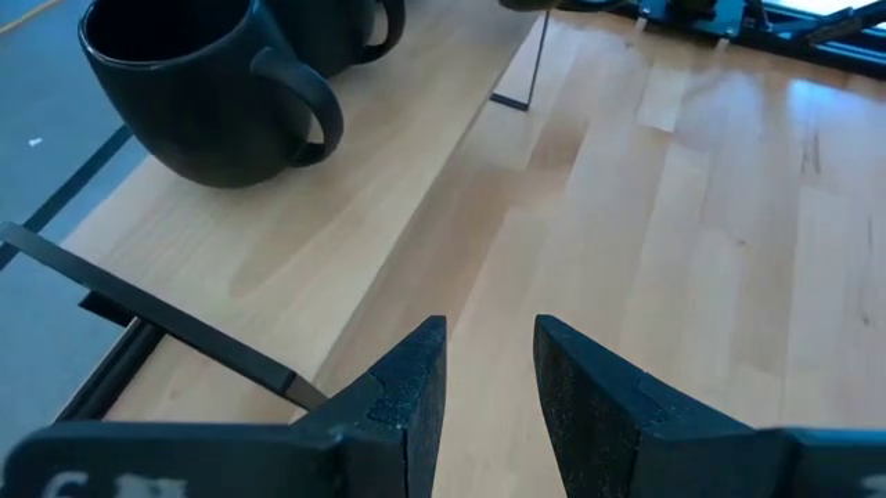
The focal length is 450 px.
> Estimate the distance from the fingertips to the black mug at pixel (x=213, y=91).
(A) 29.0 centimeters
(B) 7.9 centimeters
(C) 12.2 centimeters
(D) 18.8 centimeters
D
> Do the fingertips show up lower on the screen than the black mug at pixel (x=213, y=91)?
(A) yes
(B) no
A
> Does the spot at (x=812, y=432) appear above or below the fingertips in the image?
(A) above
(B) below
B
